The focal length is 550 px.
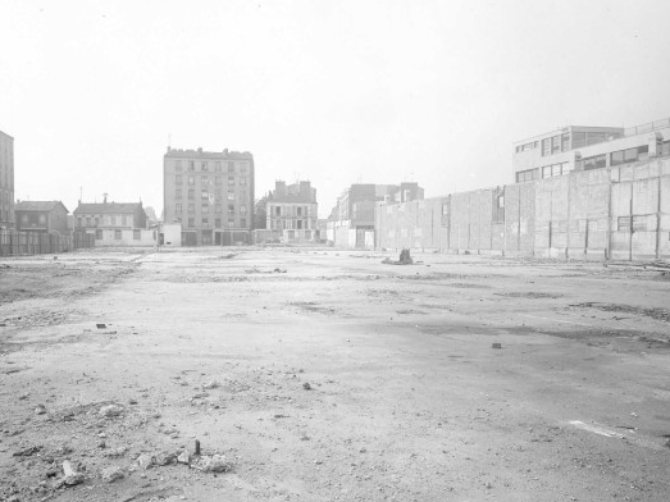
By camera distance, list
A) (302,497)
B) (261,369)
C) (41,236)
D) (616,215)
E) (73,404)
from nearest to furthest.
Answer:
1. (302,497)
2. (73,404)
3. (261,369)
4. (616,215)
5. (41,236)

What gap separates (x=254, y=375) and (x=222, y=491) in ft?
9.77

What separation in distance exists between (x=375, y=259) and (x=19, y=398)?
131ft

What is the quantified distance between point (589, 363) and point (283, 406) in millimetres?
4513

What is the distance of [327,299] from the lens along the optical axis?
15.5 metres

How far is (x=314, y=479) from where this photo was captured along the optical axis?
3744 mm

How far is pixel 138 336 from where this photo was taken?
9.06 meters

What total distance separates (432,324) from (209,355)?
4.90 meters

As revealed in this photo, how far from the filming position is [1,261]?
1397 inches

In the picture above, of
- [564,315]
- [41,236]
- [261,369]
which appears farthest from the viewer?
[41,236]

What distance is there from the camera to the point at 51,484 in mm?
3565

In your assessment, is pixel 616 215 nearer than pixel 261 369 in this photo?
No

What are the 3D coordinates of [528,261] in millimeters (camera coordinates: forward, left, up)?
(42078, -14434, -835)

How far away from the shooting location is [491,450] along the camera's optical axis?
4.36 meters

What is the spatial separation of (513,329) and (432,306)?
360 centimetres

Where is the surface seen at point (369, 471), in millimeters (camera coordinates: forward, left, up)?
(3891, -241, -1561)

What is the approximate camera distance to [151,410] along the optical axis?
510 centimetres

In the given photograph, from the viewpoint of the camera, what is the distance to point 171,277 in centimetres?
2371

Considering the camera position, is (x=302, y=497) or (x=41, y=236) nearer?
(x=302, y=497)

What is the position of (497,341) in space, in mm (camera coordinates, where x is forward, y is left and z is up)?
(9182, -2659, -1486)

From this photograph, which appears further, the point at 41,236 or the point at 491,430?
the point at 41,236

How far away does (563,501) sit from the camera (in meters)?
3.55

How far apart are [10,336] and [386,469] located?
7.72 m
